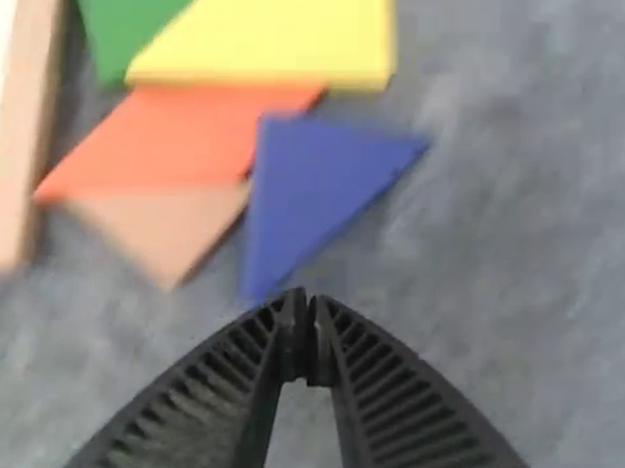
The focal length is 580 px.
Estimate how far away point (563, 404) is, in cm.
14.9
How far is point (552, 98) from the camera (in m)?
0.17
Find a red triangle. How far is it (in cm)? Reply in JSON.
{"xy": [171, 137], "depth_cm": 14.5}
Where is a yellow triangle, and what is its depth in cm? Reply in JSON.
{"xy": [299, 12], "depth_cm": 15.2}
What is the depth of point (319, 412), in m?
0.14
